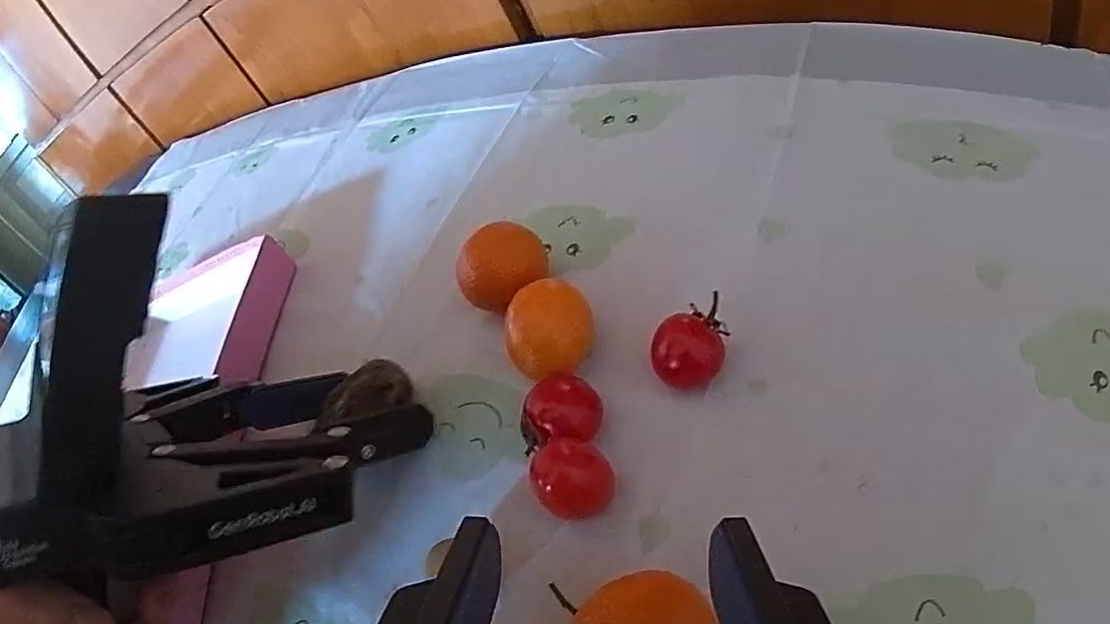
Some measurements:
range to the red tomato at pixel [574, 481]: 0.19 m
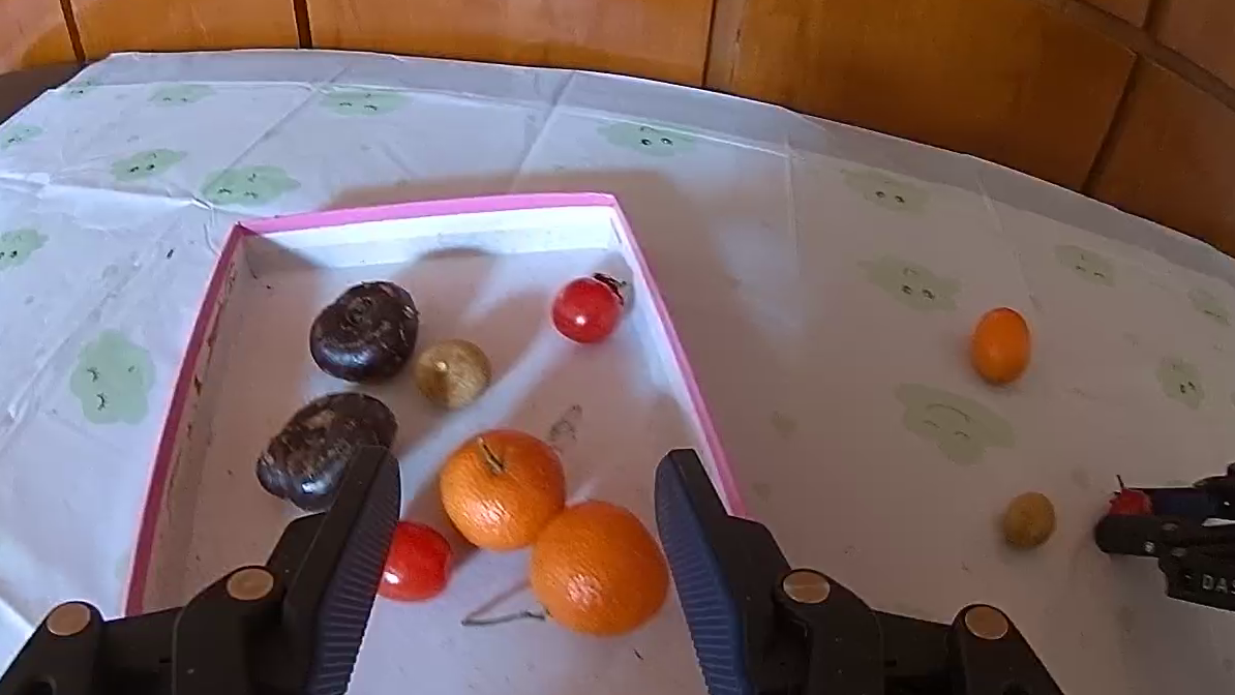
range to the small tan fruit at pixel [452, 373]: 0.23 m
